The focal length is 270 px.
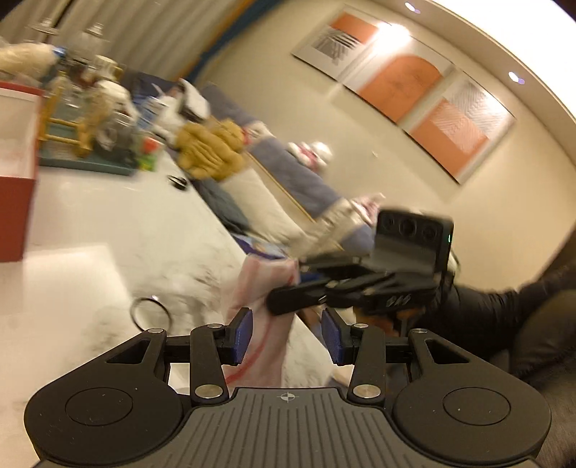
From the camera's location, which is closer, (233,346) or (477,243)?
(233,346)

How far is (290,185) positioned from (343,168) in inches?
15.46

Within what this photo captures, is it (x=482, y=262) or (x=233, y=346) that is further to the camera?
(x=482, y=262)

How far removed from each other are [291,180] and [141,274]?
1.311 metres

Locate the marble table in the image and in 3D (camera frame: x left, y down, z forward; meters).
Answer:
(89,266), at (0.219, 0.020, 0.236)

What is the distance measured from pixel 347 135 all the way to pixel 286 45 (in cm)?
98.2

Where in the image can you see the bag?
(259,288)

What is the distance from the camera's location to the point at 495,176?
4.140 ft

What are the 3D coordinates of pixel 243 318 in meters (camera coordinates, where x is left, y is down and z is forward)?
(0.019, 0.030, 0.110)

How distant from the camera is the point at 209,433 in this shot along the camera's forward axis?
0.045m

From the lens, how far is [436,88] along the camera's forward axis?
1.341 meters

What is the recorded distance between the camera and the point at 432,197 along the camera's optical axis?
1.448 meters

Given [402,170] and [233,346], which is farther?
[402,170]

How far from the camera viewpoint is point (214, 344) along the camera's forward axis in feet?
0.275

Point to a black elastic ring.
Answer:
(150, 313)

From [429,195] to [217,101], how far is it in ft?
5.338

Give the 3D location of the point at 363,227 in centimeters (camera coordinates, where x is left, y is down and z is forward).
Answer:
(-40.4, -11.3, 141.3)

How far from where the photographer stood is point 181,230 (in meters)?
0.424

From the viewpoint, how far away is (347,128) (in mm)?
1614

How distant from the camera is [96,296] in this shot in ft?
0.720
